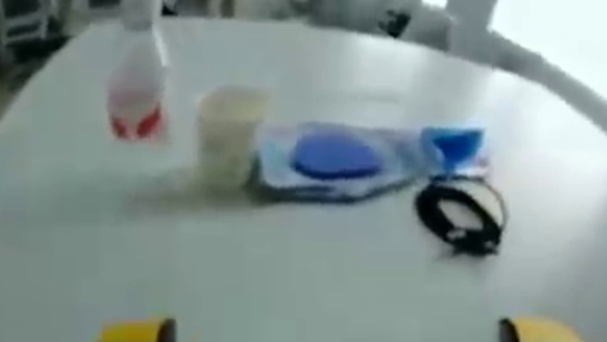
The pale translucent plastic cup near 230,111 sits 257 millimeters from the camera.
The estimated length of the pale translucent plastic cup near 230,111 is 95 millimeters.
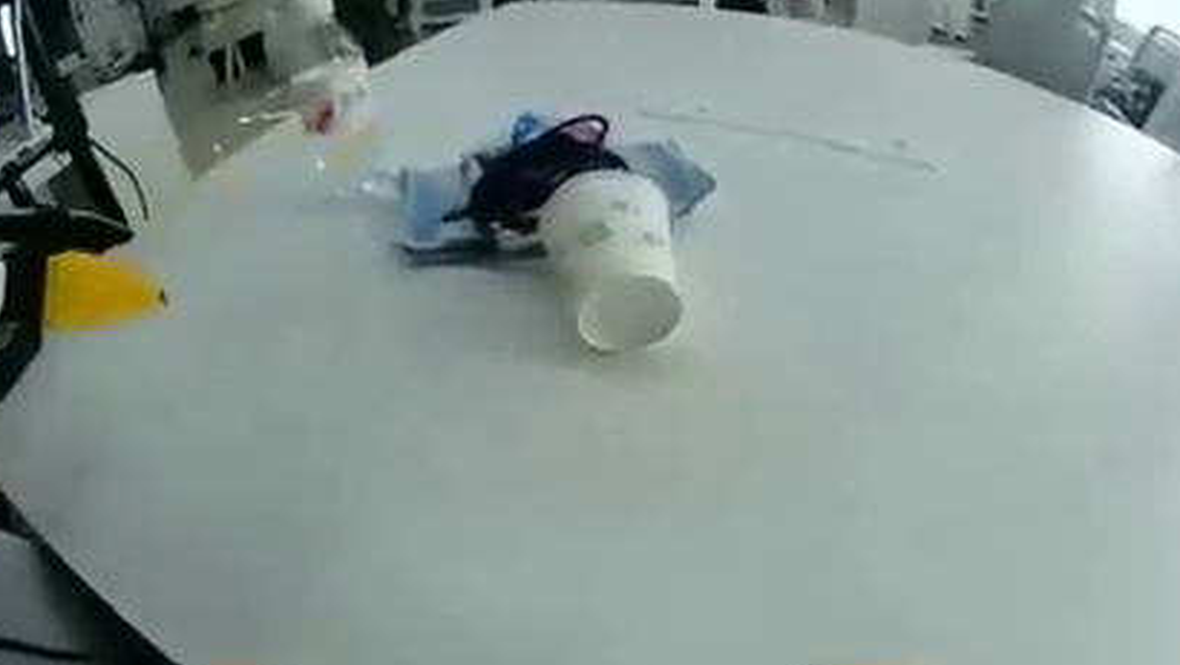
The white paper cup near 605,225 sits 284 millimeters from the camera.
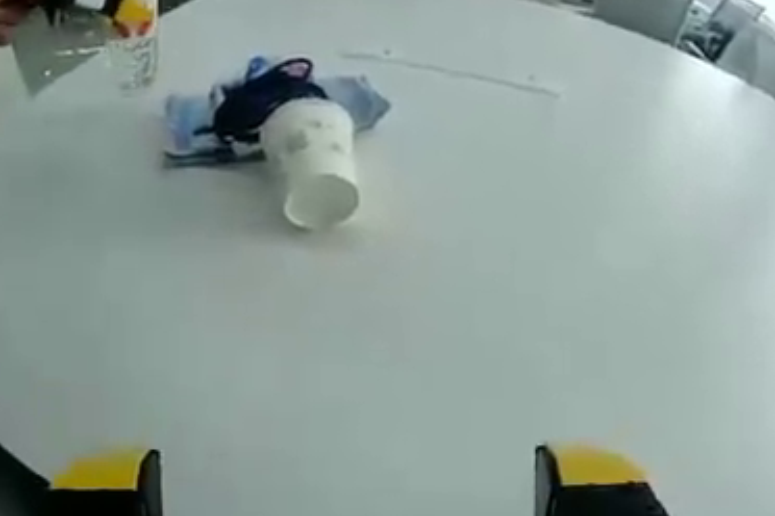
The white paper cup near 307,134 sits 294 millimeters from the camera.
